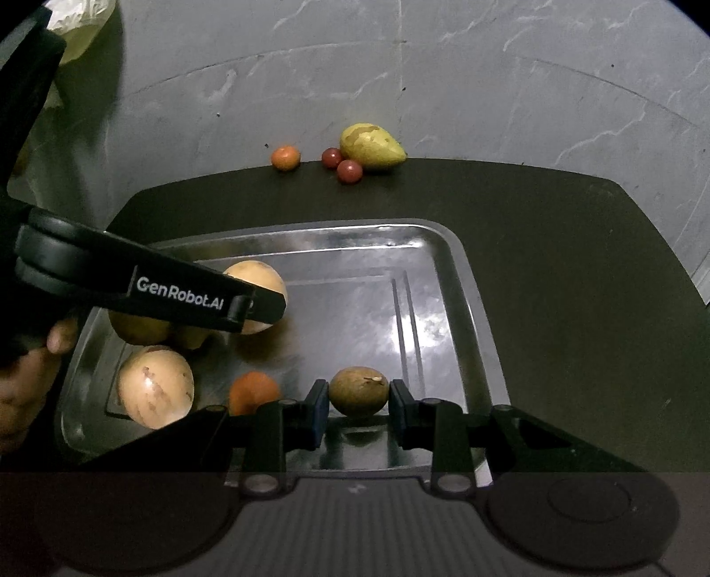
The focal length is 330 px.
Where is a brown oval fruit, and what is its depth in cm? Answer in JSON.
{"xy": [357, 391], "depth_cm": 13.0}
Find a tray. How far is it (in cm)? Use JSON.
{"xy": [479, 311], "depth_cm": 18.6}
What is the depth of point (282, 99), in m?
0.291
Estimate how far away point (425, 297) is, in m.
0.215
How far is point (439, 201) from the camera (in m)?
0.287
